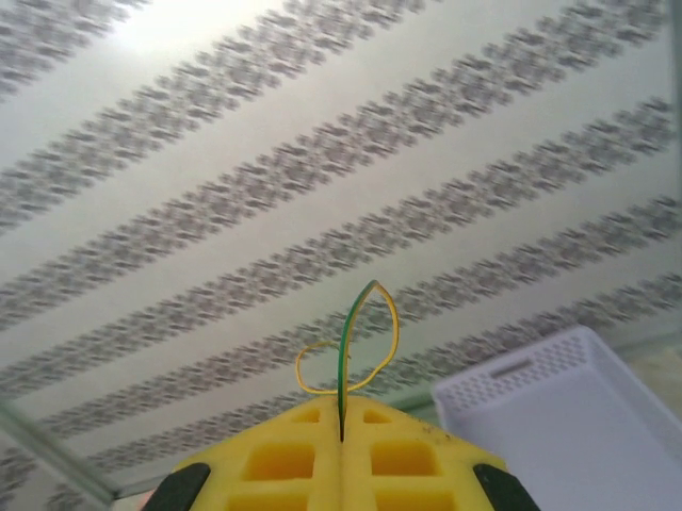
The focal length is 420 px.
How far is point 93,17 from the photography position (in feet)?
1.526

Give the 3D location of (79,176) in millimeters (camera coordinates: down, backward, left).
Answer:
(-114, -565, 356)

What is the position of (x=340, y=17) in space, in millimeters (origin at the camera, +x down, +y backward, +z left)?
(-266, -456, 1)

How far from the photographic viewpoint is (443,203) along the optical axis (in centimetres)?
56.3

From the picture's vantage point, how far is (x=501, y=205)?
560 millimetres

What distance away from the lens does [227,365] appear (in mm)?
739

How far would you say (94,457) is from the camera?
0.899 m

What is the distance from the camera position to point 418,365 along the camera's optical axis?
71.7cm

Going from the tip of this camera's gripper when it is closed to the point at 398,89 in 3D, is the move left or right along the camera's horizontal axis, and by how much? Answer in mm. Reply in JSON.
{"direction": "right", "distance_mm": 66}

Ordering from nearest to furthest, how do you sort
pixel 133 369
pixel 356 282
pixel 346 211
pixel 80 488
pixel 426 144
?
pixel 426 144 → pixel 346 211 → pixel 356 282 → pixel 133 369 → pixel 80 488

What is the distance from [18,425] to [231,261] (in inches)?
24.15

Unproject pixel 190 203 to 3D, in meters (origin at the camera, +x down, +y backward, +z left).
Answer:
(-0.078, -0.580, 0.209)

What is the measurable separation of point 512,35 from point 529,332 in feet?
1.434

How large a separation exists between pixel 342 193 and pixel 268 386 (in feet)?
1.316

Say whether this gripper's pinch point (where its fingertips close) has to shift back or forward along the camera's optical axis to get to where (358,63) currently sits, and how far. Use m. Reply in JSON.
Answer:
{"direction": "forward", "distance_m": 0.386}

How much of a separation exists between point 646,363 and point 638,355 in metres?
0.027

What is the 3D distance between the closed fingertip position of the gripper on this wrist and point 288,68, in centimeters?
47.3

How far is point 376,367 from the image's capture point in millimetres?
724

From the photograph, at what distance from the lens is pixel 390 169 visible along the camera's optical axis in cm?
54.2

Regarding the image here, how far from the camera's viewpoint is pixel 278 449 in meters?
0.072

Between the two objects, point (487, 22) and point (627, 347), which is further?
point (627, 347)

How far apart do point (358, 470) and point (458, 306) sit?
2.008 feet

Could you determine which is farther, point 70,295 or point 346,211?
point 70,295

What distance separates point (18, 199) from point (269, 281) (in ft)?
1.212

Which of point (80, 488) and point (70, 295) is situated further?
point (80, 488)

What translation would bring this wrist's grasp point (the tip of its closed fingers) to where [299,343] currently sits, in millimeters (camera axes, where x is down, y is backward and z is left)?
(104, -610, 70)

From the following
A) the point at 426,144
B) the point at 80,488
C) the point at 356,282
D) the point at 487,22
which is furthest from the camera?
the point at 80,488
